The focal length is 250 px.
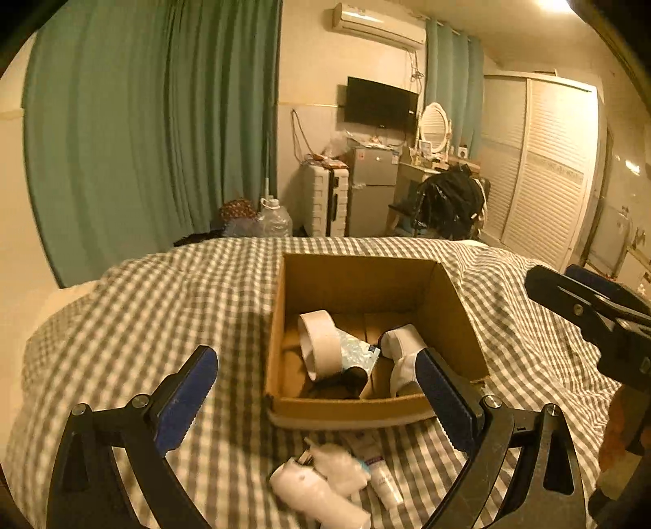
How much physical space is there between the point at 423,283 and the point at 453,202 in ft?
3.649

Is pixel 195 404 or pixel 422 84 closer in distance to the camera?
pixel 195 404

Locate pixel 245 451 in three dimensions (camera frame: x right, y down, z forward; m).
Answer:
(-0.069, 0.168, 0.194)

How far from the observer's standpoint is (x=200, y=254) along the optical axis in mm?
417

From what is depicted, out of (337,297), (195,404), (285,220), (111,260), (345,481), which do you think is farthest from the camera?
(285,220)

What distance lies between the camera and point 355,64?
5.016 feet

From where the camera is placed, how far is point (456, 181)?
3.834 ft

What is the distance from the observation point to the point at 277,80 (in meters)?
1.514

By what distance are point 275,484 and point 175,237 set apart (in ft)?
6.772

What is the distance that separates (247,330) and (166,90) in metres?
2.061

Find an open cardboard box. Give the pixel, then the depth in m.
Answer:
[456, 309], 0.265 m

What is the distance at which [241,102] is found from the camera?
161.8cm

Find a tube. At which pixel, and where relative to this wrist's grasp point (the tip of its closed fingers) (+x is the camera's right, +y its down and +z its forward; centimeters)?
[386,486], offset (7.0, 17.2, 4.6)

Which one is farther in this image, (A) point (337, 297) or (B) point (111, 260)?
(B) point (111, 260)

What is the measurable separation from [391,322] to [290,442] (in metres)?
0.224

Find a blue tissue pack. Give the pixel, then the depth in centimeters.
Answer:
[358,354], 29.3 centimeters

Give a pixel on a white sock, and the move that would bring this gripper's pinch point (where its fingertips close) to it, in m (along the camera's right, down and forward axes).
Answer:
[401,358], offset (0.099, 0.058, 0.136)

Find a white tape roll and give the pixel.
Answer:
(322, 344)

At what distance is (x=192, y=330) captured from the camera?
0.293 metres

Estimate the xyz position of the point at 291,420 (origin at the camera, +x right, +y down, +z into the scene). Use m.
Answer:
(-0.021, 0.127, 0.198)

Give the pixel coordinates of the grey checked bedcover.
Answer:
(143, 318)

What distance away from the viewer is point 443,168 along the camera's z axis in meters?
1.897

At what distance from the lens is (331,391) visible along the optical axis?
0.272m
